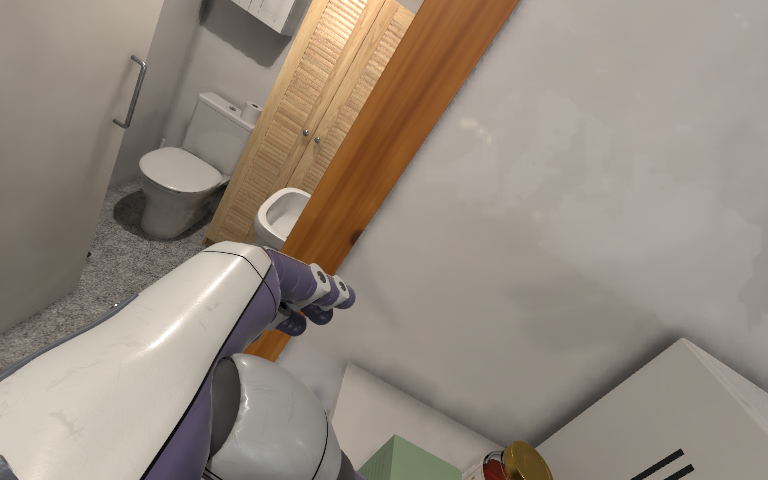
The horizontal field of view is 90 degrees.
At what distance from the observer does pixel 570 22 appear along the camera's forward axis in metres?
0.34

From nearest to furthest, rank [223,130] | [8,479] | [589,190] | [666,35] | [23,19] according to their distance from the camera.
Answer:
1. [8,479]
2. [666,35]
3. [589,190]
4. [23,19]
5. [223,130]

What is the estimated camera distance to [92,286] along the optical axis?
6.088 ft

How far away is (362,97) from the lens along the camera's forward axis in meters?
2.02

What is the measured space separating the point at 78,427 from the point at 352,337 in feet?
1.54

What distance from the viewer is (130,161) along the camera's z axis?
2.47 meters

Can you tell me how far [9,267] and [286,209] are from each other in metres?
1.00

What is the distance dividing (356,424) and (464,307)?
0.19 meters

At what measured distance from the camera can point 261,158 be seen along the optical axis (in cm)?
221.1

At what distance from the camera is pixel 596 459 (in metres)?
0.45

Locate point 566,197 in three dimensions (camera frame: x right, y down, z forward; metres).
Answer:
(0.194, -0.045, 0.410)

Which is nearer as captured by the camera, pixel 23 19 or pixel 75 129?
pixel 23 19

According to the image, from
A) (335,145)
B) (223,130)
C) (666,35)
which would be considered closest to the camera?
(666,35)

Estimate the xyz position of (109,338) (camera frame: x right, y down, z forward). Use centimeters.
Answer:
(-5.5, 2.0, 7.7)

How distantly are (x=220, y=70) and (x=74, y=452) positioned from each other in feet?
9.07

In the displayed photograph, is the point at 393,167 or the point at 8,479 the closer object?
the point at 8,479

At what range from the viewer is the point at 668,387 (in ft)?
1.39

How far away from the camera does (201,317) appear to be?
3.63 inches

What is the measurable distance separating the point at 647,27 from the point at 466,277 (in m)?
0.29

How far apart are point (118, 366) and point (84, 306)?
2.16m

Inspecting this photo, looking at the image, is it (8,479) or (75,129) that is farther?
(75,129)

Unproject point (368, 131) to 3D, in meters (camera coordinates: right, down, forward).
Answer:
(-0.016, -0.110, 0.390)

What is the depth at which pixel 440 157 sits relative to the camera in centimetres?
40.5
